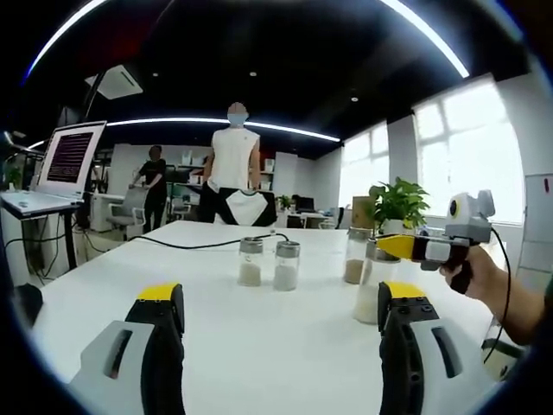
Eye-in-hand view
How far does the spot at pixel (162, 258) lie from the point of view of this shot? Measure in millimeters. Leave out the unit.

369

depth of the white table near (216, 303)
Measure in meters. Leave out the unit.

0.24

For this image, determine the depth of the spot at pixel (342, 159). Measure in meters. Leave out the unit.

4.33

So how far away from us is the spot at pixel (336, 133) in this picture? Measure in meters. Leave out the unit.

4.04

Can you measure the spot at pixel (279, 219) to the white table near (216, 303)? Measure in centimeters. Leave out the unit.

276

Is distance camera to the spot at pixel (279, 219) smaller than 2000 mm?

No.

